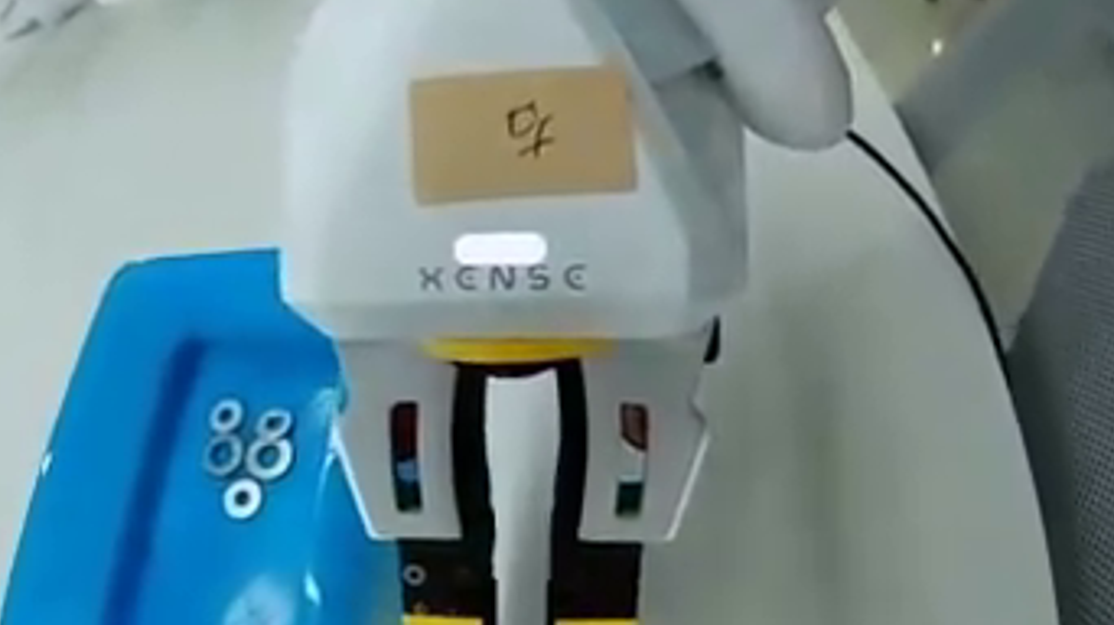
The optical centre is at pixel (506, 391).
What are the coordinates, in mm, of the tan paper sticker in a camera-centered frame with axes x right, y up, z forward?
(-1, 27, 74)
